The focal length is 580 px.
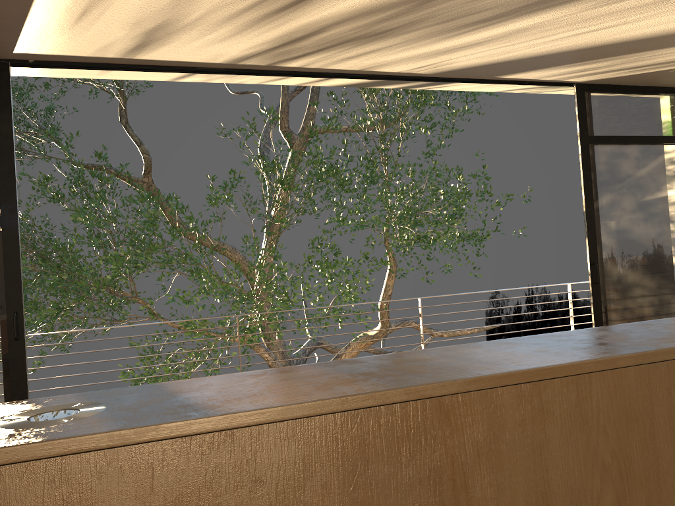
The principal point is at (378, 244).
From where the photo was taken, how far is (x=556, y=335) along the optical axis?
50.2 inches

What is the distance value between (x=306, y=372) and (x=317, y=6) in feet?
6.15

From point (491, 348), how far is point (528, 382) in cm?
22

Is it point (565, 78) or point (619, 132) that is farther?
point (619, 132)

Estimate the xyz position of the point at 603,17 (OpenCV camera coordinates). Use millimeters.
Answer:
(1046, -1053, 2703)

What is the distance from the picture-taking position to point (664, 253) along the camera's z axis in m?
4.99

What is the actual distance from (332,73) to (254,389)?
347cm

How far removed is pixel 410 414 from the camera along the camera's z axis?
87cm

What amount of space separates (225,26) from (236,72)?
1.19m

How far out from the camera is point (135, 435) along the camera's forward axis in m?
0.75

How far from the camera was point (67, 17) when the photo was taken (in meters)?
2.57

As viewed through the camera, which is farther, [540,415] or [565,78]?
[565,78]

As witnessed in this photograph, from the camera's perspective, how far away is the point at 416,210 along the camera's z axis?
8872 mm

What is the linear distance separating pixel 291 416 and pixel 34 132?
12696 millimetres

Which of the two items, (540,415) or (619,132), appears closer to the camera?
(540,415)

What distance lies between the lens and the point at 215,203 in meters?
8.07

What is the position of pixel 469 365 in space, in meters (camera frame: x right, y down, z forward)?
(0.16, 0.21, 1.00)

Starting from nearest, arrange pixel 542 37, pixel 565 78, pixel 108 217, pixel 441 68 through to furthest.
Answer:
pixel 542 37 < pixel 441 68 < pixel 565 78 < pixel 108 217

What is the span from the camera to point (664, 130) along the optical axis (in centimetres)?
505

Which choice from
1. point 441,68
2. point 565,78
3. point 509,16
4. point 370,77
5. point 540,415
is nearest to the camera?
point 540,415

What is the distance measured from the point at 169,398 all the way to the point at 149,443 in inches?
6.4

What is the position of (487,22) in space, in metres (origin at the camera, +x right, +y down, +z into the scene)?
(0.52, -1.05, 2.76)

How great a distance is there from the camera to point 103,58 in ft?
11.4
